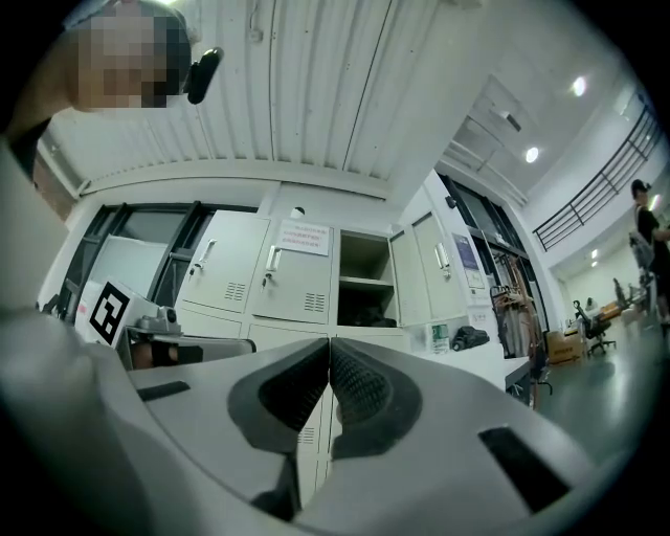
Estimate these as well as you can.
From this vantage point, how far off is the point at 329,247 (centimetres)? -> 66.3 centimetres
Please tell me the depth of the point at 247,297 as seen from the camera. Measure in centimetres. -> 51.0 centimetres
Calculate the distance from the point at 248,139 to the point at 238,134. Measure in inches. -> 4.7 inches
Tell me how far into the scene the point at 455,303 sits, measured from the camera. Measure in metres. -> 0.403 metres
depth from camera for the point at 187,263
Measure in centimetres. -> 123.1 centimetres
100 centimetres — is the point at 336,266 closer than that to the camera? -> yep
